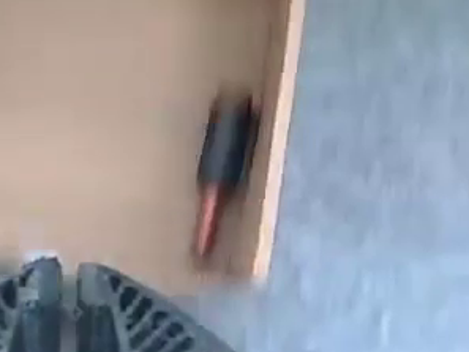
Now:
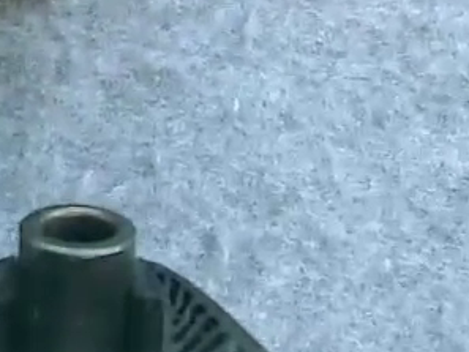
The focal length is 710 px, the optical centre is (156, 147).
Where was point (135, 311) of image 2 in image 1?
on the gripper
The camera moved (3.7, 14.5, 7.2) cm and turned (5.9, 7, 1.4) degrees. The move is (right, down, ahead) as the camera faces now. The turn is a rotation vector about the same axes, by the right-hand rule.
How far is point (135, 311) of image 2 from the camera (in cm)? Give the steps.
Same point in image 1: it moves with the camera, so can't triangulate
Depth ≈ 11.4 cm
